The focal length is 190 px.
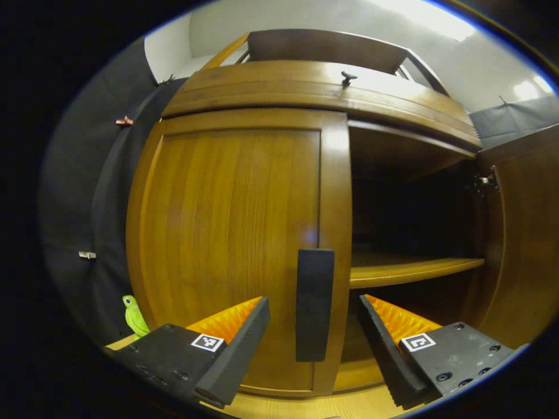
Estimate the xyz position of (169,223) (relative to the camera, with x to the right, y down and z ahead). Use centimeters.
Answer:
(-13.2, 1.7, 19.5)

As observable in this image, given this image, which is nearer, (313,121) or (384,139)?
(313,121)

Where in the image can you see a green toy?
(134,317)

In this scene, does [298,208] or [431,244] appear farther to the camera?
[431,244]

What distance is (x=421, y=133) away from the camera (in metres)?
0.198

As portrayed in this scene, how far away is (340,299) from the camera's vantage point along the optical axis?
0.169m

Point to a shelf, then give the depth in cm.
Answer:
[407,267], 20.0 cm

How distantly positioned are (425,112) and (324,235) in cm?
27.8

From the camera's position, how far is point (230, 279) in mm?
185

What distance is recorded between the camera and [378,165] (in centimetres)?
34.8

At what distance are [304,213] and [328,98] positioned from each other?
0.179 metres

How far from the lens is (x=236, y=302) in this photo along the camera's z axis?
0.181 metres

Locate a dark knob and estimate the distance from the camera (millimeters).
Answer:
[348,77], 195 millimeters

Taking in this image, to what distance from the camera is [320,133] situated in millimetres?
197

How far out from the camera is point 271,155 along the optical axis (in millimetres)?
198

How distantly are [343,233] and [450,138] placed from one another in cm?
26.5

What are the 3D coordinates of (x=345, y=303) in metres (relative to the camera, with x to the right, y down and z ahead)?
(0.066, 0.115, 0.167)

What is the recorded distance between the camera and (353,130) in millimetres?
220

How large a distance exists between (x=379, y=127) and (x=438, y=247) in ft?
1.059
